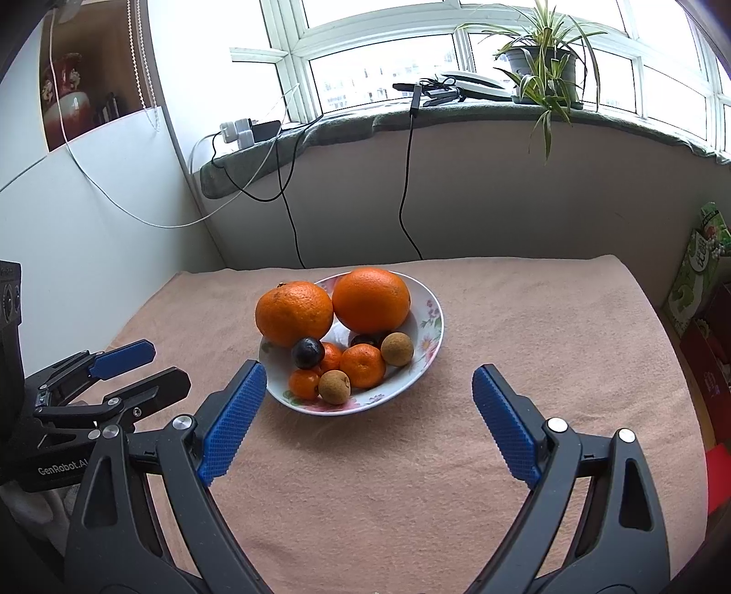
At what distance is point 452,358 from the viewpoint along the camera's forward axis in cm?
23.8

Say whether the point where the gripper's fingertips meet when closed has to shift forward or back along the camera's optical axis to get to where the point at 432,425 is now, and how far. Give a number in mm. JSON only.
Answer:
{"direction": "forward", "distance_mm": 63}

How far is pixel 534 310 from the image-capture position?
0.838ft

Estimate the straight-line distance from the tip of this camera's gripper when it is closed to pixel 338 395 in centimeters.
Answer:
7.7

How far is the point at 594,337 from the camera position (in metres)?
0.20

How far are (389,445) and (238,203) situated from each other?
0.55 metres

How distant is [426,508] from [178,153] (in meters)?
0.75

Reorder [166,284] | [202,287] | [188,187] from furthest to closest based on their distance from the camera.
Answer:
[188,187]
[166,284]
[202,287]

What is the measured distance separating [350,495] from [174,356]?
0.999 ft

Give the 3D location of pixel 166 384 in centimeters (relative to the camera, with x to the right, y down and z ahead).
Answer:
(-10.6, 5.1, 11.4)

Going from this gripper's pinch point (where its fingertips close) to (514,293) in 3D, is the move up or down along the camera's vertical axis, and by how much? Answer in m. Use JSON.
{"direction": "up", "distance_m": 0.031}

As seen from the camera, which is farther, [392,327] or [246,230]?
[246,230]

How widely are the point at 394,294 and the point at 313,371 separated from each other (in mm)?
94

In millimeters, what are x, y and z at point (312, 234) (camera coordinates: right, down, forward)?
(-106, -105, 534)

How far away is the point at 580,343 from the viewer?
0.677 feet

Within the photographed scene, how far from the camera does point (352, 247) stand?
53.1 cm

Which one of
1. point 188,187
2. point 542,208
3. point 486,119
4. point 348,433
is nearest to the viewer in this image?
point 348,433

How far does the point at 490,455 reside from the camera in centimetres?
15.8

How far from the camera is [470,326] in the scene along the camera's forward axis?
0.26m

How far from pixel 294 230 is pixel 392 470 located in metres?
0.47

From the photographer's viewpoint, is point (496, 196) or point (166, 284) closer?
point (496, 196)

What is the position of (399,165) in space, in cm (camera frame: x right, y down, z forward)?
(5.1, -19.8, 42.0)

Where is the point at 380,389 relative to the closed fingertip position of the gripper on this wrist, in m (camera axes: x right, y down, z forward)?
(0.009, 0.040, 0.077)

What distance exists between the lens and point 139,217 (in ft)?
1.38

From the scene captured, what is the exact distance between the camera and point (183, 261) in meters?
0.55

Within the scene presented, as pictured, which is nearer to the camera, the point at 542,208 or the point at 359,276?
the point at 359,276

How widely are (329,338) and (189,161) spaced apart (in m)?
0.57
